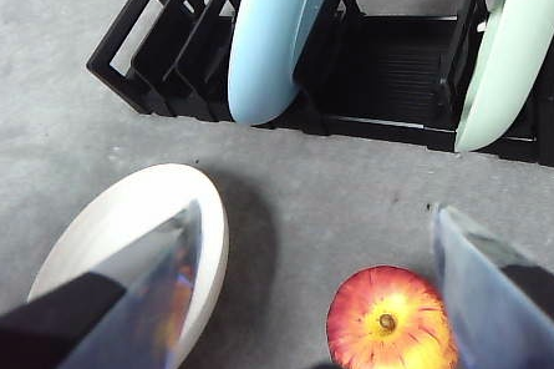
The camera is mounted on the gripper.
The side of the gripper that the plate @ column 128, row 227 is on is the left.
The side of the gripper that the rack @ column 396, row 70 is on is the right.
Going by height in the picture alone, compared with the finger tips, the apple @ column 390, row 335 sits lower.
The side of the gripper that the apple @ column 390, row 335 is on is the right.
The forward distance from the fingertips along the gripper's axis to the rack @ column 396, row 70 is 12.8 inches.
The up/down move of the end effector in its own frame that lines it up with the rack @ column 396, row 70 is 2.5 inches down.
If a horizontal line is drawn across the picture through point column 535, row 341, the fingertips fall above it.
